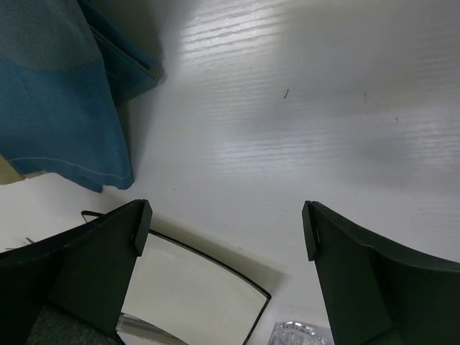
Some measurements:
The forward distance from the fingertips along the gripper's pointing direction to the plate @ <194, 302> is 0.023 metres.
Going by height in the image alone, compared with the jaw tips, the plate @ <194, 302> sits lower.
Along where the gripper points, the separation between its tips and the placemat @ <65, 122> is 0.062 metres.
